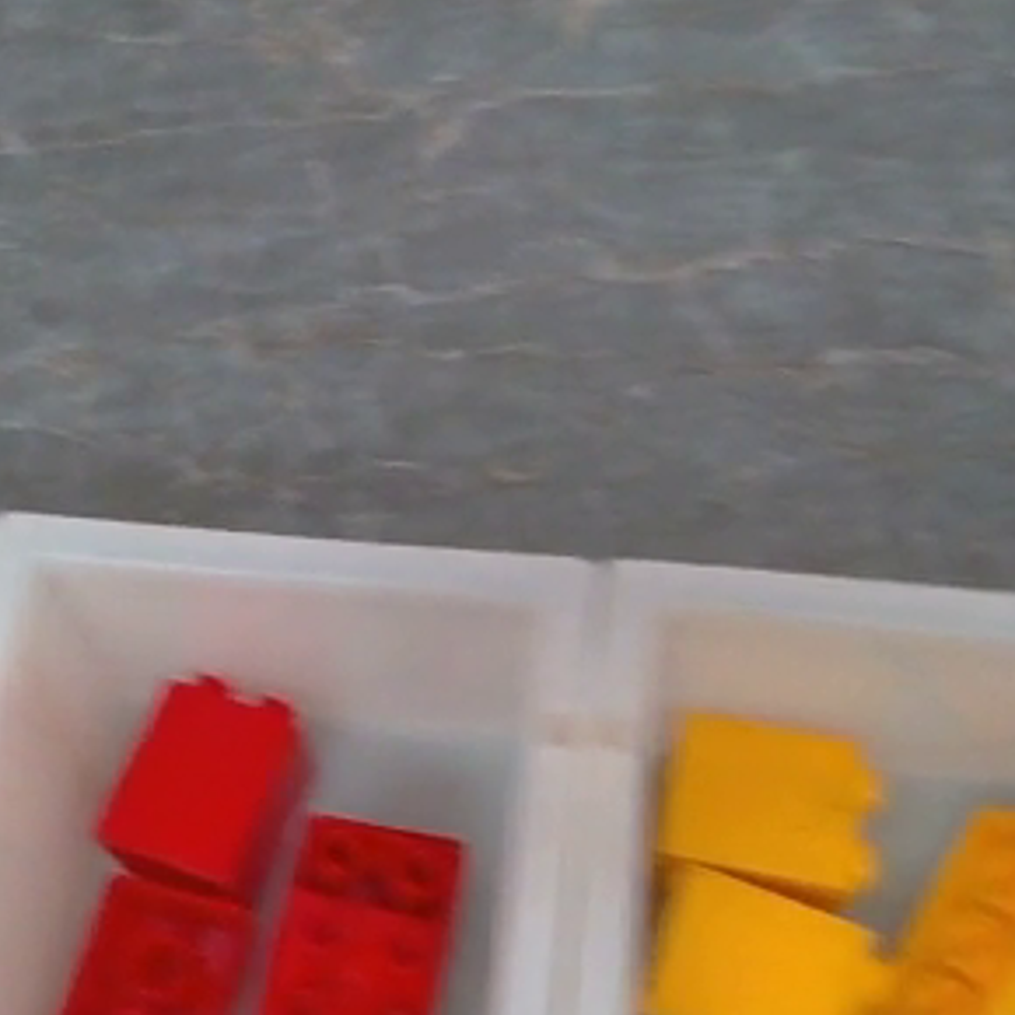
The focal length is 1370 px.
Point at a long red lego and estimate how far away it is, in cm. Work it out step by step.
Pixel: (358, 960)
Opposite edges: (269, 974), (437, 1010)
Size in the image = sqrt((437 - 269)^2 + (1010 - 974)^2) = 172 px
Actual size: about 3.3 cm
Distance from the camera = focal length * actual size / size in the image = 1370 * 3.3 / 172 = 26.3 cm
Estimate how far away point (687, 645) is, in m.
0.264
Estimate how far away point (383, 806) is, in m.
0.317
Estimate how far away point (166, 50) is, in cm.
44.7
